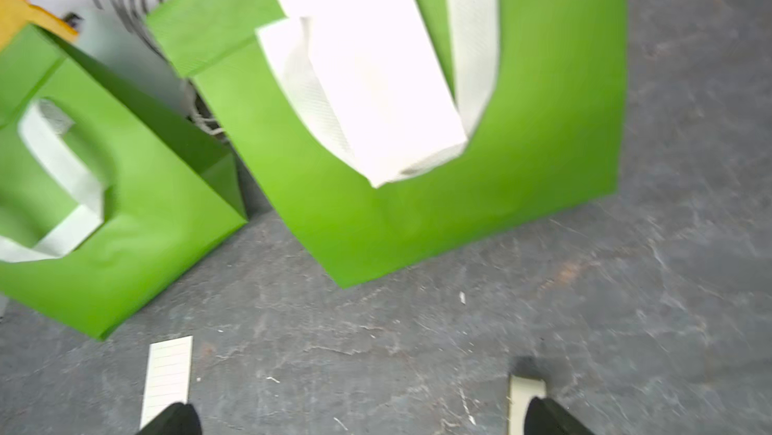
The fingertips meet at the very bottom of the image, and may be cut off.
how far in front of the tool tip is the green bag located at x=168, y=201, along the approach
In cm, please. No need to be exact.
Looks like 27 centimetres.
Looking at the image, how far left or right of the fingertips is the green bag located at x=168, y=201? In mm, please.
Roughly 203 millimetres to the left for the green bag located at x=168, y=201.
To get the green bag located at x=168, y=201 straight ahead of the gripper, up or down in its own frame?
In the gripper's frame, the vertical direction toward the green bag located at x=168, y=201 is down.
